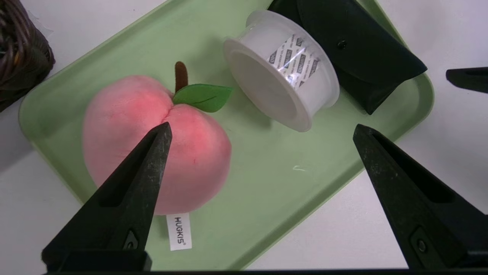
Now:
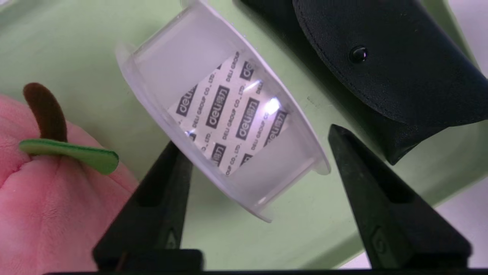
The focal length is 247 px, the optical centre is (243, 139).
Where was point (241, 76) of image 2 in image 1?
[296, 44]
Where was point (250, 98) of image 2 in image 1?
[301, 54]
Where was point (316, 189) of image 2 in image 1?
[325, 136]
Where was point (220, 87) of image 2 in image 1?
[288, 50]
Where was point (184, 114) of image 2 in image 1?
[272, 62]
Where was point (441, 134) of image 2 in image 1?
[398, 95]
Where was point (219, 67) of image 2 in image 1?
[285, 41]
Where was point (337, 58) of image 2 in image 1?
[329, 48]
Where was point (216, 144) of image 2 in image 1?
[288, 76]
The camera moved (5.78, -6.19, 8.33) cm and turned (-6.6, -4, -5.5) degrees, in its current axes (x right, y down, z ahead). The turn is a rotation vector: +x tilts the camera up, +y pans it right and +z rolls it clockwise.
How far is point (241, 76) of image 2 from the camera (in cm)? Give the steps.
In image 1: (296, 44)
Lens distortion: small
With the camera's turn undone = (296, 44) rotated by (6.6, 4, 5.5) degrees = (329, 14)
Parallax in x = 329 - 241 = 88 px
Pixels from centre = 329 - 243 = 86 px
Depth = (focal length * move right - pixels from centre * move ahead) / parallax = (247 * 5.78 - 86 * 8.33) / 88 = (1427.66 - 716.38) / 88 = 711.28 / 88 = 8.1 cm
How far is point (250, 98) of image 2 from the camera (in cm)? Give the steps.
In image 1: (301, 54)
Lens distortion: small
With the camera's turn undone = (301, 54) rotated by (6.6, 4, 5.5) degrees = (333, 26)
Parallax in x = 333 - 250 = 83 px
Pixels from centre = 333 - 243 = 90 px
Depth = (focal length * move right - pixels from centre * move ahead) / parallax = (247 * 5.78 - 90 * 8.33) / 83 = (1427.66 - 749.7) / 83 = 677.96 / 83 = 8.2 cm
